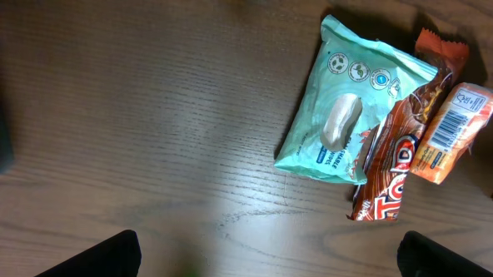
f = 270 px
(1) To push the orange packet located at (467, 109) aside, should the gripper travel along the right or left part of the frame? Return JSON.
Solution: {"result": "right"}
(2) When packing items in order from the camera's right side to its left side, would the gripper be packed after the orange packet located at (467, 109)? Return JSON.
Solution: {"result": "yes"}
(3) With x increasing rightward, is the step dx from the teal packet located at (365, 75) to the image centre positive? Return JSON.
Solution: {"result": "no"}
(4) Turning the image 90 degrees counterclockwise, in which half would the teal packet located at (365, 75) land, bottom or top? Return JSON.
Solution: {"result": "top"}
